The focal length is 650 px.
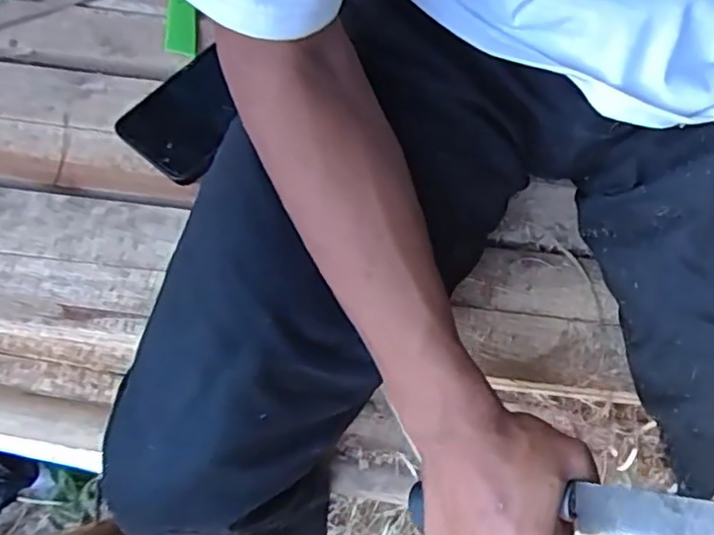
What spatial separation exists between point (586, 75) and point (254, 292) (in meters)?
0.23

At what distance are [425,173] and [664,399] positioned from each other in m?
0.21

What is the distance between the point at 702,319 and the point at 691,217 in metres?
0.06

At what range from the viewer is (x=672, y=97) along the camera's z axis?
359 millimetres

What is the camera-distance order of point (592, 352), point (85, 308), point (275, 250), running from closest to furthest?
1. point (275, 250)
2. point (592, 352)
3. point (85, 308)

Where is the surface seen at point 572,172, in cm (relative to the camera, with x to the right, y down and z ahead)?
(15.1, -6.6, 43.2)

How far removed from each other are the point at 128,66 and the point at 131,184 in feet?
0.35

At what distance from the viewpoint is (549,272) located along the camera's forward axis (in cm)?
47.0

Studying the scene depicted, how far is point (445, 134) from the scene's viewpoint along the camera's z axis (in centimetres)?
41.1

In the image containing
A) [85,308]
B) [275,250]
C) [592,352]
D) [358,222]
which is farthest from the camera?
[85,308]

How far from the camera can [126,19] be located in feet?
1.98

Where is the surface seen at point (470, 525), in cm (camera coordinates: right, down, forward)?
(6.6, 14.7, 36.4)

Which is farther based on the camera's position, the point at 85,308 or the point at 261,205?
the point at 85,308

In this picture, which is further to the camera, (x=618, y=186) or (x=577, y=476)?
(x=618, y=186)

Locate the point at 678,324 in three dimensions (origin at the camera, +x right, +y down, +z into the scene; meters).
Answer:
(0.201, 0.036, 0.373)

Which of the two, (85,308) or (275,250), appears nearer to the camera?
(275,250)

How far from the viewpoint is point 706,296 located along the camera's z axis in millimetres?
362

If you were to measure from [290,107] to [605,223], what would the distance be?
22.7 cm

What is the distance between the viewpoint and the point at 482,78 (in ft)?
1.34

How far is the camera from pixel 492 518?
13.97 inches

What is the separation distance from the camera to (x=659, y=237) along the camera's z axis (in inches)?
15.06

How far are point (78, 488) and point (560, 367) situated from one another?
1.04 metres

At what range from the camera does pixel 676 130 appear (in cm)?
37.4
